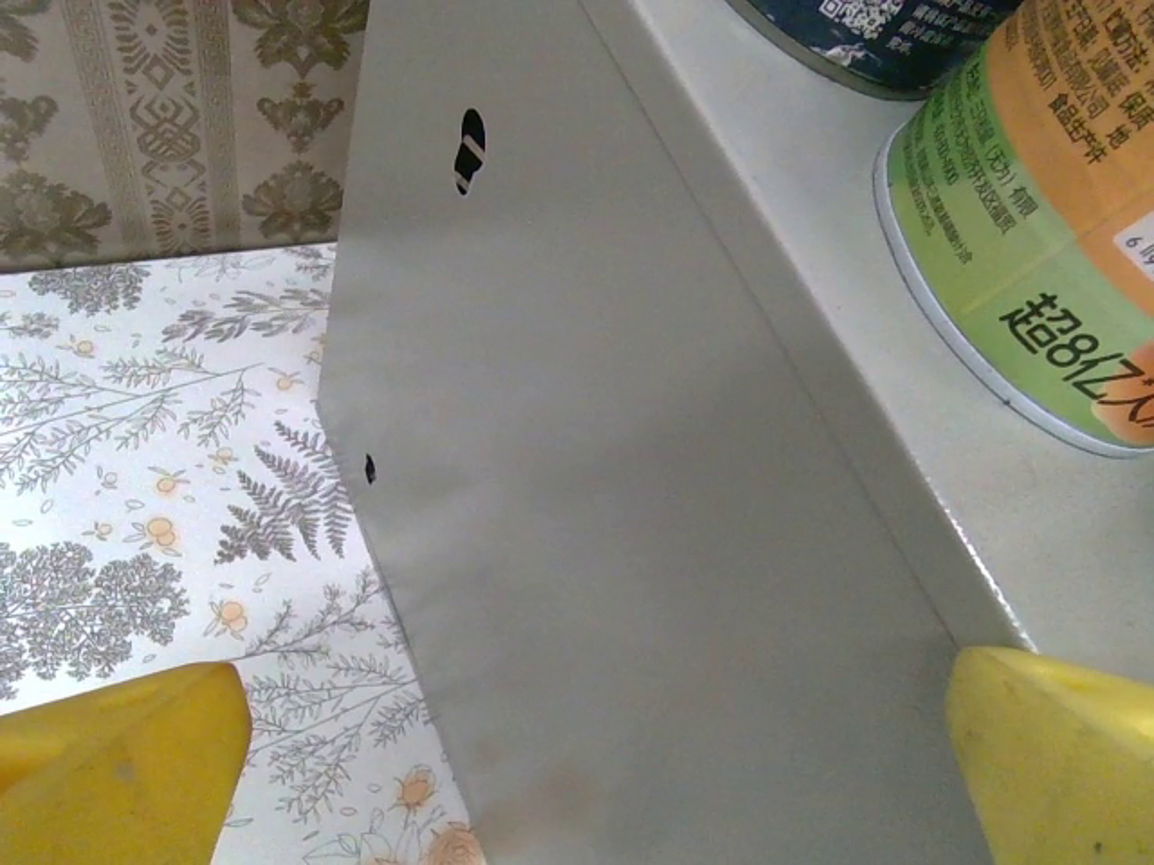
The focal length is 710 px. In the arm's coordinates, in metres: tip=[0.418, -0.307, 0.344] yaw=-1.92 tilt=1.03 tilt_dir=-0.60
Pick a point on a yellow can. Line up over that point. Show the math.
Yellow can: pixel (1037, 217)
Where the gripper would land: (348, 802)
Offset right in the picture ≈ 0.042 m
Offset up in the picture ≈ 0.052 m
Picture right, in the arm's axes = (cos(yaw), sin(yaw)) = (cos(-1.92), sin(-1.92)) = (-0.342, -0.940)
Picture up, in the arm's axes = (-sin(yaw), cos(yaw)) = (0.940, -0.342)
Move = offset right · picture right + offset up · picture up = 0.042 · (-0.342, -0.940) + 0.052 · (0.940, -0.342) = (0.035, -0.057) m
Goal = tip + move = (0.418, -0.307) + (0.035, -0.057) = (0.453, -0.364) m
Length of the move = √(0.035² + (-0.057)²) = 0.067 m
Lined up to begin with (within 0.02 m)? 0.067 ≥ 0.02, so no
